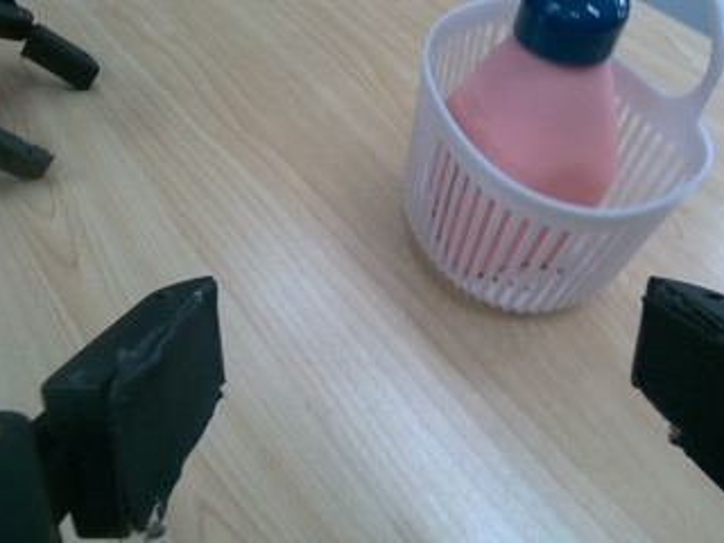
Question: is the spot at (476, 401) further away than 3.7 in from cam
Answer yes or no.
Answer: yes

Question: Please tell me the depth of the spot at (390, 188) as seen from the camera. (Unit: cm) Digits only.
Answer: 29.3

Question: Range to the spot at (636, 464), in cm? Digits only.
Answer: 20.5

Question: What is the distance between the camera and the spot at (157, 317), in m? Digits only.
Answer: 0.077

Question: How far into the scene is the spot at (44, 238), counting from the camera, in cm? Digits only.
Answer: 26.8

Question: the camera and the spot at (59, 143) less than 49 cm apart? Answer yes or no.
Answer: yes

